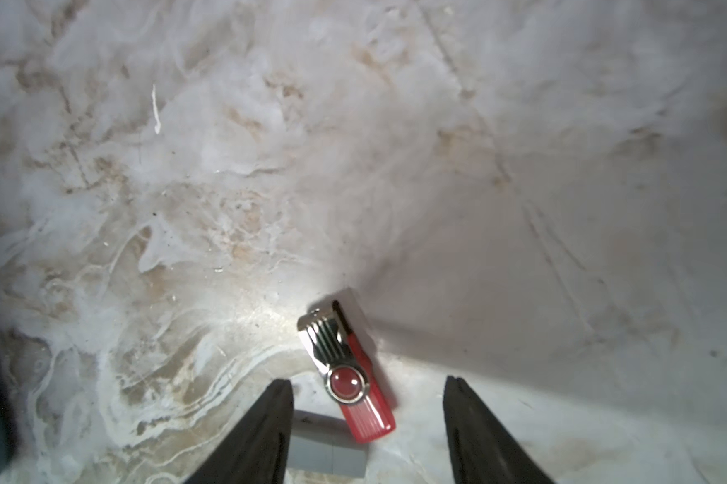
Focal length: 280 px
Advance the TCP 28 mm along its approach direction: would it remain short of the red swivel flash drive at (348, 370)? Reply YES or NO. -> NO
